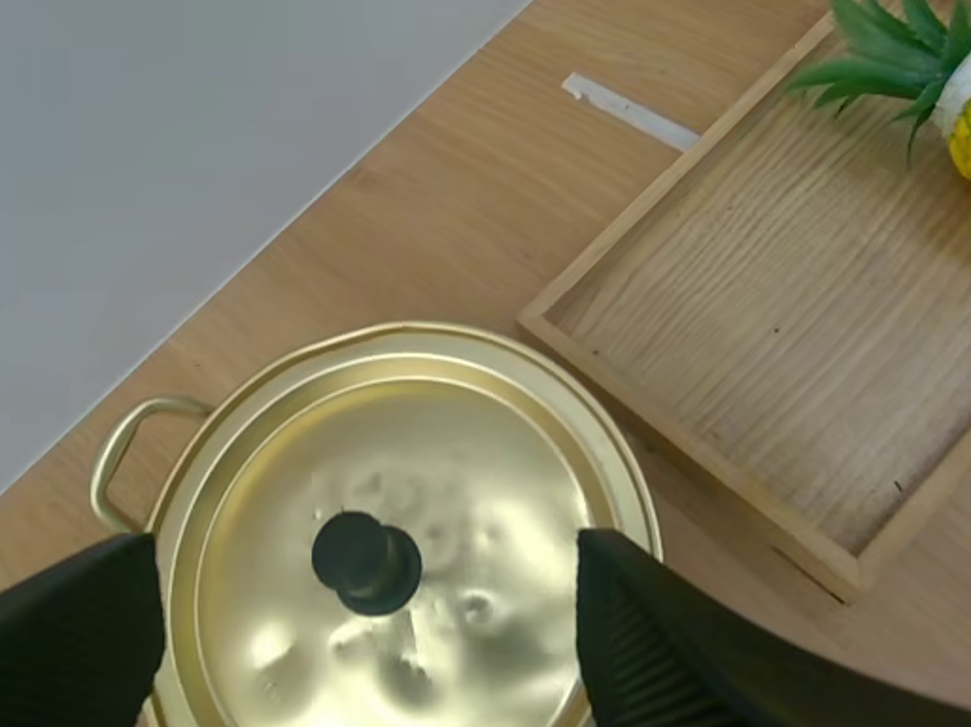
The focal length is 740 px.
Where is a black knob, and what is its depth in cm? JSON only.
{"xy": [365, 559], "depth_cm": 20.1}
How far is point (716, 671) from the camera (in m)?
0.071
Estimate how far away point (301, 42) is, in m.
0.329
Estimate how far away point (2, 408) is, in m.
0.336
